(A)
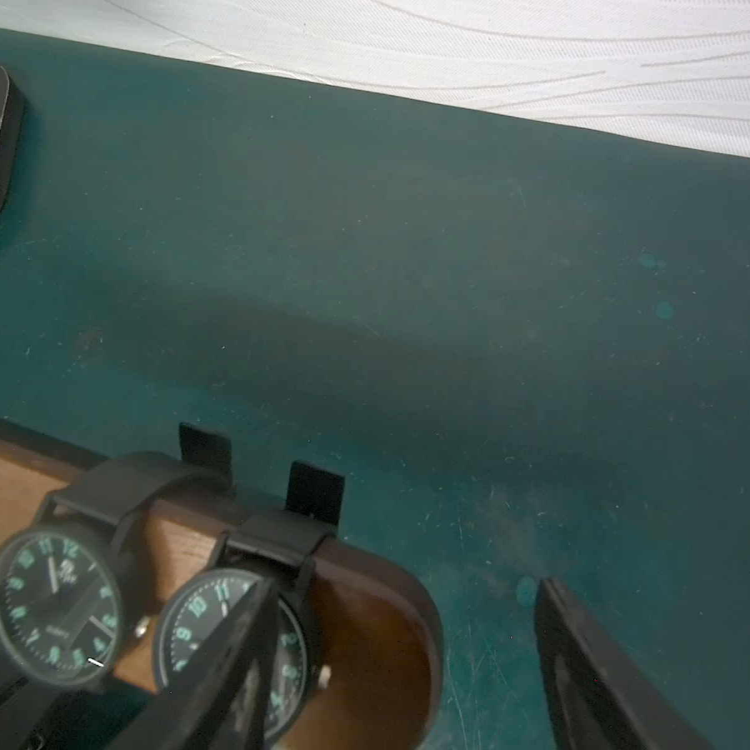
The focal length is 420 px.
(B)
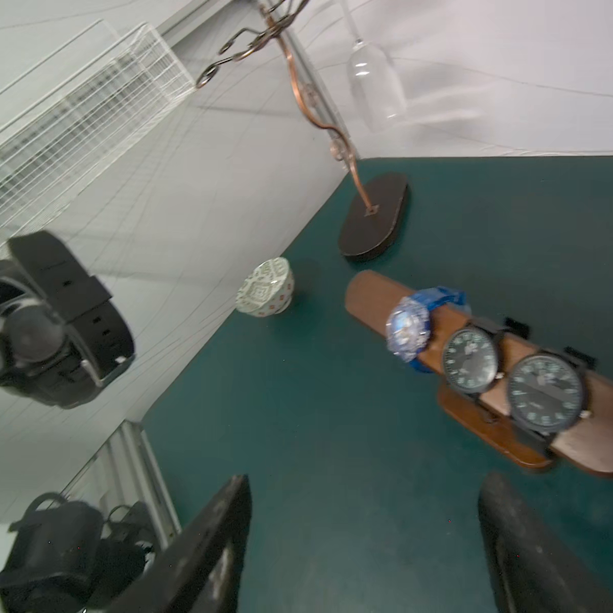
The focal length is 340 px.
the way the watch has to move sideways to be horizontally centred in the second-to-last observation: right.
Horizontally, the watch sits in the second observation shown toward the right.
